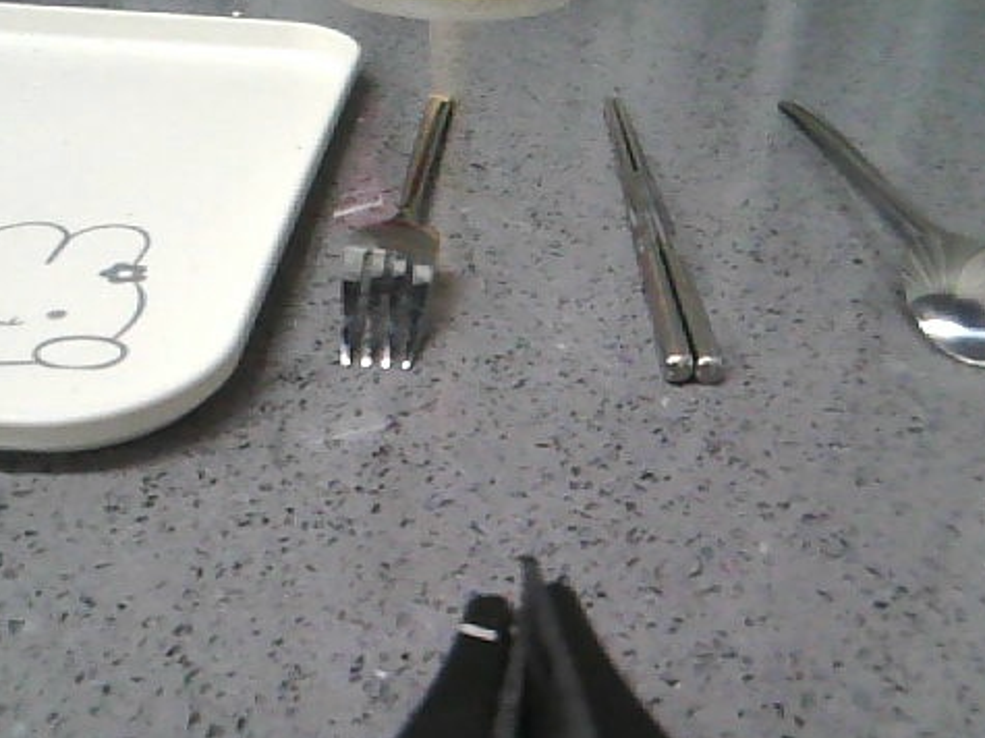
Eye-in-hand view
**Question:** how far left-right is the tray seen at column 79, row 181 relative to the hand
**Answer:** Left 5.3 inches.

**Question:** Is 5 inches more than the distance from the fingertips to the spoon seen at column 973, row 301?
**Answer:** No.

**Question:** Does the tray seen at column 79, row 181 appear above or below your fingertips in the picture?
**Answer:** Above.

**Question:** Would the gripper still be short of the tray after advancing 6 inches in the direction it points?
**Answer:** Yes.

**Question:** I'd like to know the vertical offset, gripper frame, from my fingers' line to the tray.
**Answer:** Up 0.8 inches.

